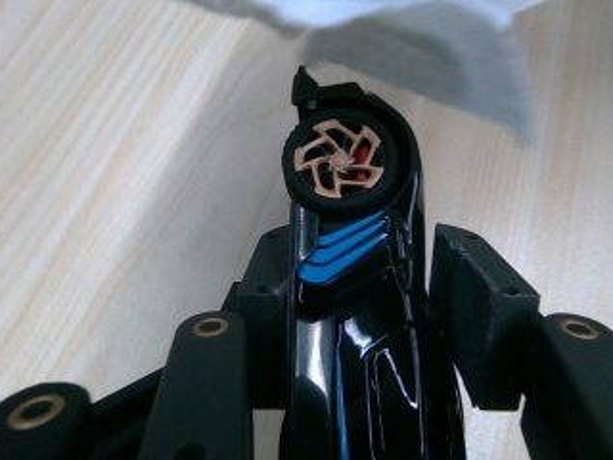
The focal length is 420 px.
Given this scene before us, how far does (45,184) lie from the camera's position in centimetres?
15.5

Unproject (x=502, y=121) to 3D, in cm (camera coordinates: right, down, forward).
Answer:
(7.7, -4.2, 15.7)

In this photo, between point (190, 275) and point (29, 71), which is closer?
point (190, 275)

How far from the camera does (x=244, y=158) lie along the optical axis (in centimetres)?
15.6

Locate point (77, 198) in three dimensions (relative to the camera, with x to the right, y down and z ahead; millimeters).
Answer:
(-81, -11, 152)

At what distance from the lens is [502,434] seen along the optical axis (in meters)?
0.116

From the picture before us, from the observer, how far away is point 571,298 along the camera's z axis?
0.131 metres

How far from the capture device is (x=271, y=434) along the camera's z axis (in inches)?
4.57

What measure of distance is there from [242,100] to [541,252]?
12.4 centimetres

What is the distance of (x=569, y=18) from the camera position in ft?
0.577

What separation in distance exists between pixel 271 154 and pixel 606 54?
14.8cm

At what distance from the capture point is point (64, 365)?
0.430 feet

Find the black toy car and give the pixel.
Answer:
(353, 259)

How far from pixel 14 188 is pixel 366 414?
0.493ft

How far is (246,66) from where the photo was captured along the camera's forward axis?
0.172 meters

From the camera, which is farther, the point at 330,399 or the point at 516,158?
the point at 516,158

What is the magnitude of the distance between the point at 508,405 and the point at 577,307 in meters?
0.083

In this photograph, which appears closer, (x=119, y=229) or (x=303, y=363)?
(x=303, y=363)
